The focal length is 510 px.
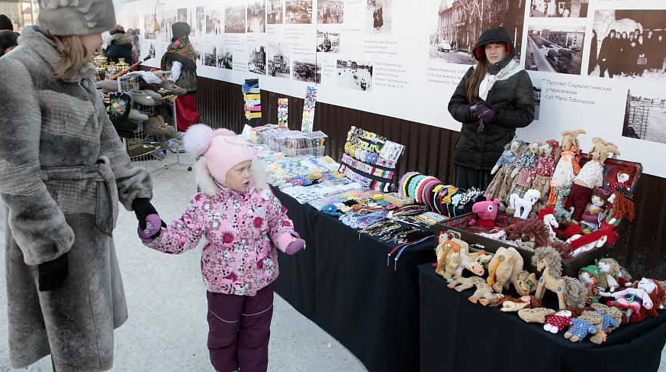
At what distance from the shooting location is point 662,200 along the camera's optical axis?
3267mm

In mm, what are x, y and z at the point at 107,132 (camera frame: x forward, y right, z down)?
(2132, -939, -223)

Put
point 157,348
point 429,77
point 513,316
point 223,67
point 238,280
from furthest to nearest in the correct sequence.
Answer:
1. point 223,67
2. point 429,77
3. point 157,348
4. point 238,280
5. point 513,316

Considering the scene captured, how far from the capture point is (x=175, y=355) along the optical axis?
293cm

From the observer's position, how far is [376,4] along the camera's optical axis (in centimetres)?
527

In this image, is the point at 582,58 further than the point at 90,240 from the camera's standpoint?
Yes

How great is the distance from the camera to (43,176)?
184 cm

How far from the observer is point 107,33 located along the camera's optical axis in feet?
47.0

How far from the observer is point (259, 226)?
241cm

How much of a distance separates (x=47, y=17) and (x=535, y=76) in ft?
10.4

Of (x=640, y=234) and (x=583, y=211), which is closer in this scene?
(x=583, y=211)

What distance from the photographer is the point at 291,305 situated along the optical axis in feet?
11.6

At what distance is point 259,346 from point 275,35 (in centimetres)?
547

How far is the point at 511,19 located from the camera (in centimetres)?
391

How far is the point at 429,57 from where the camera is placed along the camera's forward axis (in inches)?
185

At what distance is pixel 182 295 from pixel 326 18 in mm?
3850

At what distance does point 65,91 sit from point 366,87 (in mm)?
4039

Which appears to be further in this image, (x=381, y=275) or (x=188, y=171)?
(x=188, y=171)

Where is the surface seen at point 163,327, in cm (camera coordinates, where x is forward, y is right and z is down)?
(323, -108, 90)

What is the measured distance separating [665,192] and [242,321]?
8.95ft

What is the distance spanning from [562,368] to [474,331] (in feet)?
1.32

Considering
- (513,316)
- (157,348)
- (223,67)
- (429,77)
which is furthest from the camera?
(223,67)

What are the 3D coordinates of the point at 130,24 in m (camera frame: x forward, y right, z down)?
(13.25, -5.25, -4.16)
